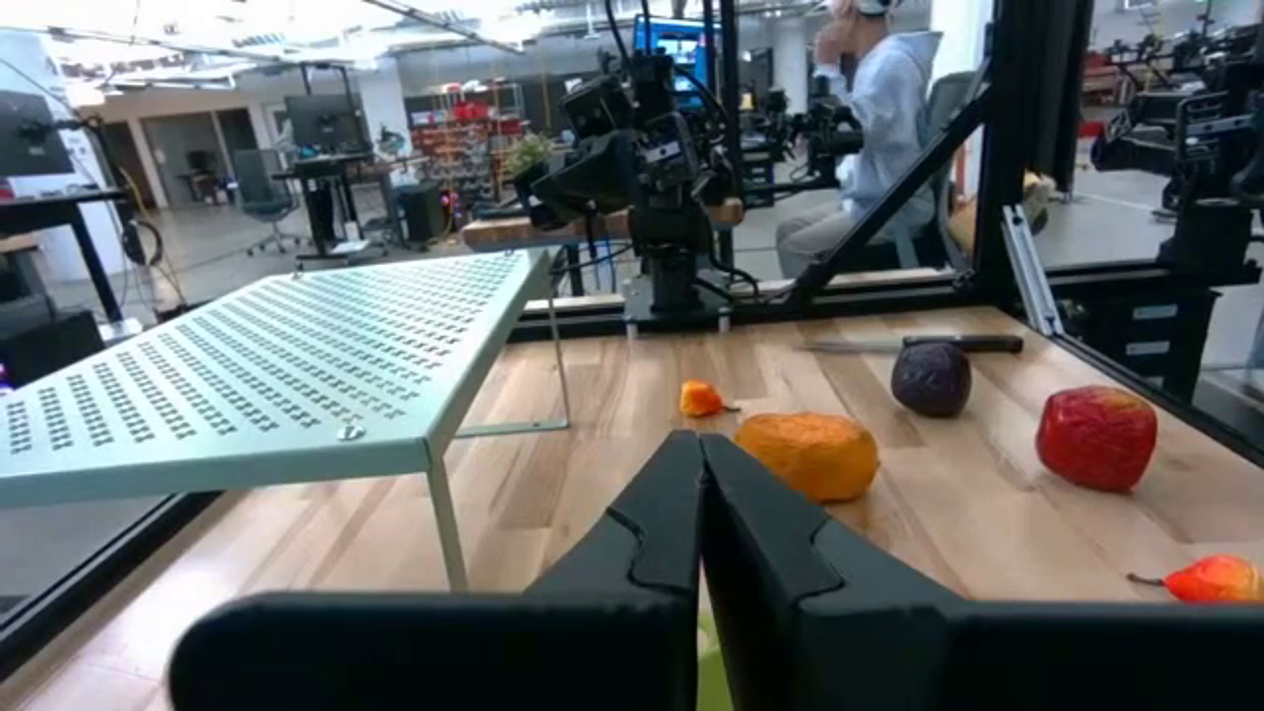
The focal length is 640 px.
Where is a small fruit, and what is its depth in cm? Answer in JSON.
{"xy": [1099, 423], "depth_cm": 37.7}
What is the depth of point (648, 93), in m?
0.599
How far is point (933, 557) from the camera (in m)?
0.354
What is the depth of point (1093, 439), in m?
0.379
